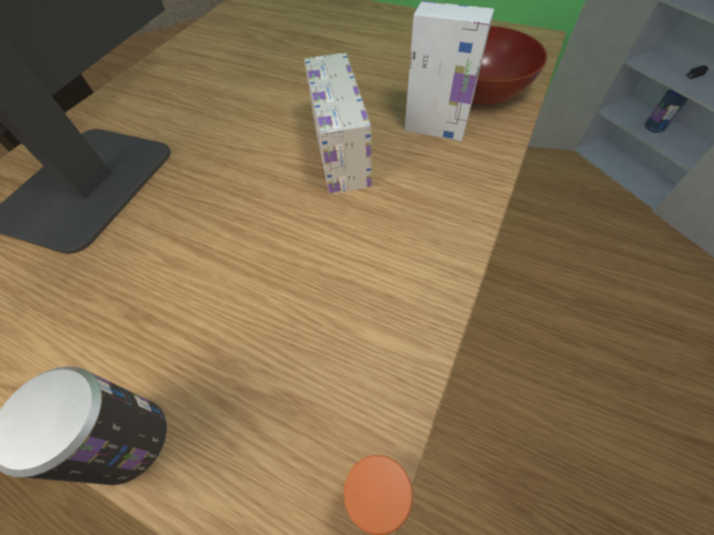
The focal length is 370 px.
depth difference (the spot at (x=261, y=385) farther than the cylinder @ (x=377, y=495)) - 11.2 centimeters
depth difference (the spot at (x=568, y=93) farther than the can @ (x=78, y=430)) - 109.4 centimeters
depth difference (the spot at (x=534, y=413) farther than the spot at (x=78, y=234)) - 50.4 centimeters
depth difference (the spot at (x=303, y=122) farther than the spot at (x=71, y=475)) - 34.2 centimeters
